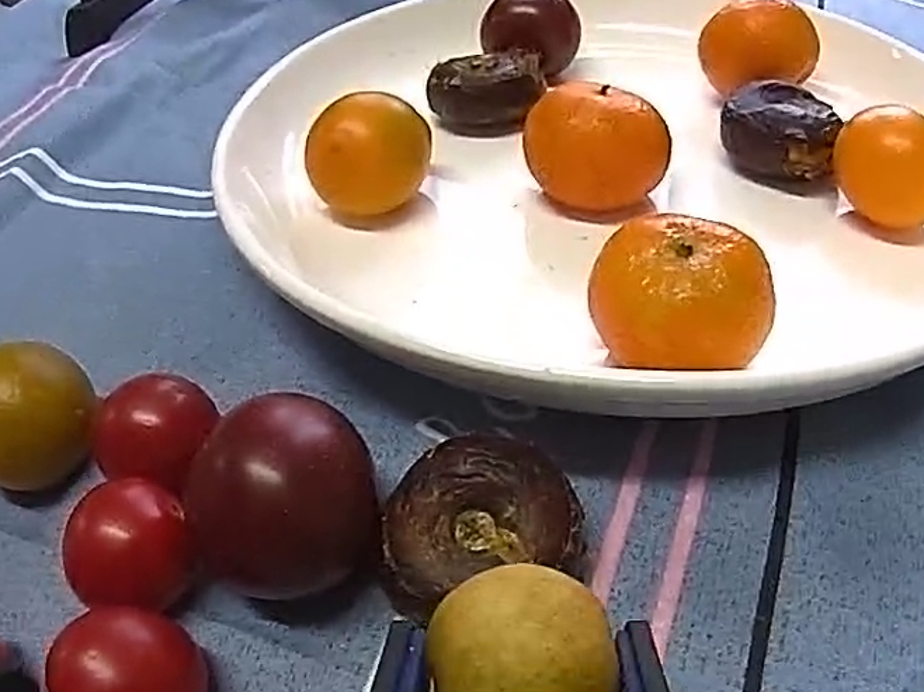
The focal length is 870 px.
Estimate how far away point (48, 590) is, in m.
0.18
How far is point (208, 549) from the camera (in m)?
0.16
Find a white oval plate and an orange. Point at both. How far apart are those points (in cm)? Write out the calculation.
White oval plate: at (465, 288), depth: about 23.3 cm
Orange: at (676, 288), depth: about 18.4 cm
Difference in the image plane: about 4.9 cm
Depth difference = 23.3 - 18.4 = 4.9 cm
Total distance = sqrt(difference in the image plane^2 + depth difference^2) = sqrt(4.9^2 + 4.9^2) = 6.9 cm
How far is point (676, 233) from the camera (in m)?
0.19
